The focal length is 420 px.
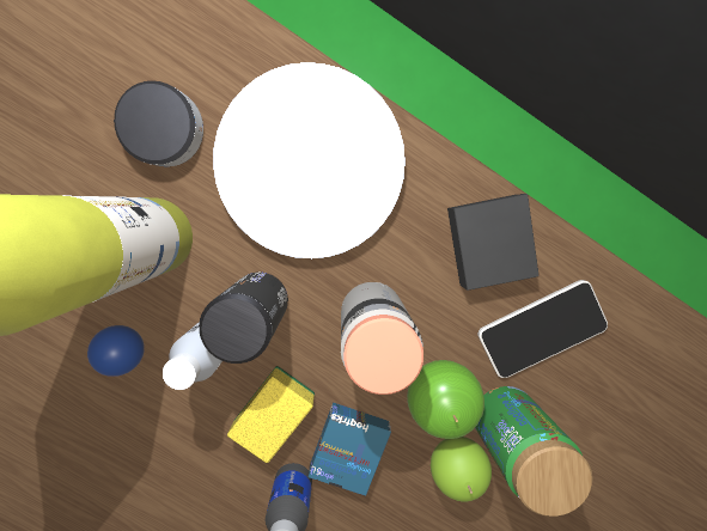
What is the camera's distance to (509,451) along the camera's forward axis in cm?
41.6

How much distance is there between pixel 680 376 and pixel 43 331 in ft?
2.53

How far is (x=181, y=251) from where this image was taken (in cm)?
45.1

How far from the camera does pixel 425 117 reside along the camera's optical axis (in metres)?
1.07

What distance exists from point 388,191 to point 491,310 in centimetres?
18.8

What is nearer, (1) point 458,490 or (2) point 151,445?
(1) point 458,490

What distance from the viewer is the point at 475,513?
0.54 metres

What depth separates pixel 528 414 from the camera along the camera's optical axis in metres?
0.44

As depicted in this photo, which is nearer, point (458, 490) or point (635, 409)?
point (458, 490)

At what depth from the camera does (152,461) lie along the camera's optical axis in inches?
20.48

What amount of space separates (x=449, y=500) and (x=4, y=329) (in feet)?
1.68

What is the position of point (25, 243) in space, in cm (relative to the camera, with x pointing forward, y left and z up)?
(23.6, 18.9, 1.3)

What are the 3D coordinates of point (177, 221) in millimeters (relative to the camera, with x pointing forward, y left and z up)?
(444, 190, 48)

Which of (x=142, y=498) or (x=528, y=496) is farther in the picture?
(x=142, y=498)

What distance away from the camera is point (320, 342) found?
1.647ft

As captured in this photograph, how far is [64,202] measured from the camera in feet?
0.95

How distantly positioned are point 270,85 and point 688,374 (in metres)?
0.60
